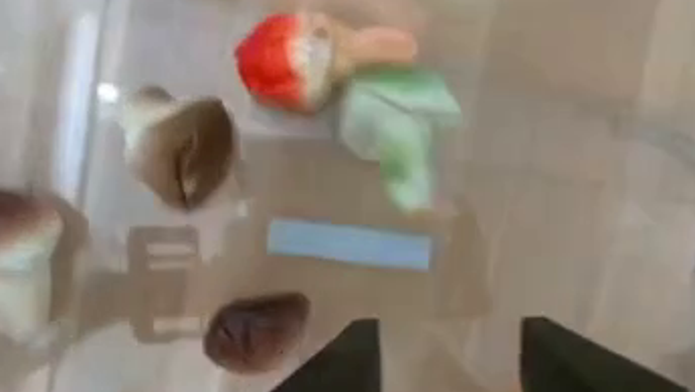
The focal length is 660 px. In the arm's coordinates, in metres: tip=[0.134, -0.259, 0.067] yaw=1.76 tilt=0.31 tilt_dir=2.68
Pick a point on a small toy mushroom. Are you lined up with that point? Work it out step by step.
Small toy mushroom: pixel (1, 229)
Spot straight below the gripper: (373, 281)
Error right in the image ≈ -0.089 m
Error up in the image ≈ 0.017 m
Image right, in the arm's axes = (cos(yaw), sin(yaw)) = (cos(1.76), sin(1.76)) = (-0.188, 0.982)
Image up, in the arm's axes = (-sin(yaw), cos(yaw)) = (-0.982, -0.188)
Move = error right * image right + error up * image up = -0.089 * (-0.188, 0.982) + 0.017 * (-0.982, -0.188) = (0.000, -0.091) m
Target = tip + move = (0.134, -0.259) + (0.000, -0.091) = (0.134, -0.350) m
Length of the move = sqrt(0.000^2 + (-0.091)^2) = 0.091 m
Lined up (within 0.02 m)? 0.091 >= 0.02, so no
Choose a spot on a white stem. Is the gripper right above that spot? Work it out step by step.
White stem: pixel (19, 289)
Spot straight below the gripper: (373, 281)
Error right in the image ≈ -0.088 m
Error up in the image ≈ 0.003 m
Image right, in the arm's axes = (cos(yaw), sin(yaw)) = (cos(1.76), sin(1.76)) = (-0.188, 0.982)
Image up, in the arm's axes = (-sin(yaw), cos(yaw)) = (-0.982, -0.188)
Move = error right * image right + error up * image up = -0.088 * (-0.188, 0.982) + 0.003 * (-0.982, -0.188) = (0.014, -0.087) m
Target = tip + move = (0.134, -0.259) + (0.014, -0.087) = (0.148, -0.346) m
Length of the move = sqrt(0.014^2 + (-0.087)^2) = 0.088 m
Lined up (within 0.02 m)? 0.088 >= 0.02, so no
